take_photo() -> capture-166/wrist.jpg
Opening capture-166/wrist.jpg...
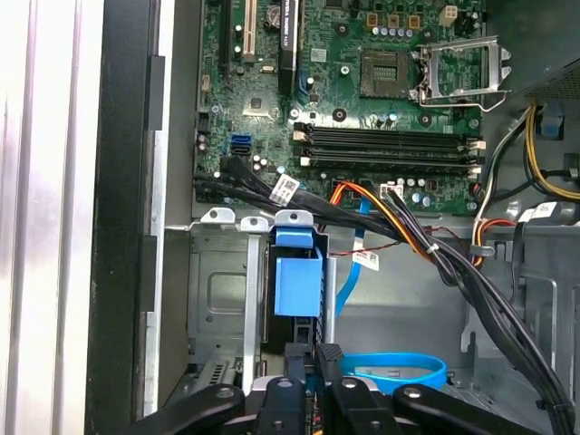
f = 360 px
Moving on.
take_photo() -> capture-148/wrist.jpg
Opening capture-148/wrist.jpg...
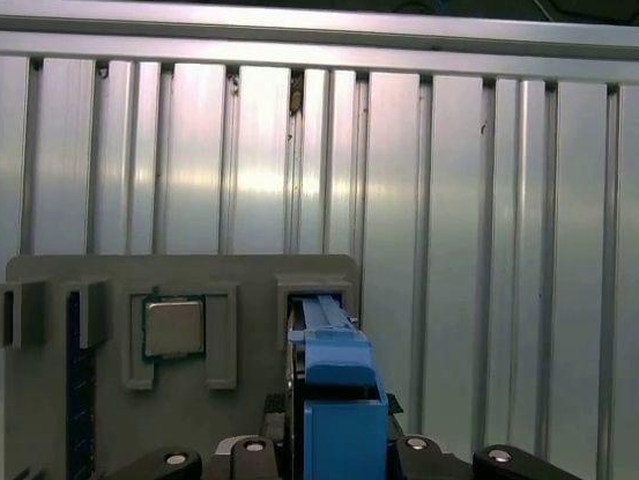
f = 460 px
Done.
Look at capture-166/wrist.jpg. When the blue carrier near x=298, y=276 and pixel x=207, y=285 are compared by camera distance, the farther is pixel x=207, y=285.
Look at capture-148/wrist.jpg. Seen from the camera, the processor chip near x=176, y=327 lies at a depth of 25.7 centimetres.
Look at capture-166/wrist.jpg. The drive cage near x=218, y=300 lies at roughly 31.4 centimetres from the camera.
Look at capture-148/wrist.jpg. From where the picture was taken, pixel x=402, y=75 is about 28.6 centimetres away.
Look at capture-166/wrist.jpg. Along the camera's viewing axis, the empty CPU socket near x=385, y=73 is 30.8 centimetres out.
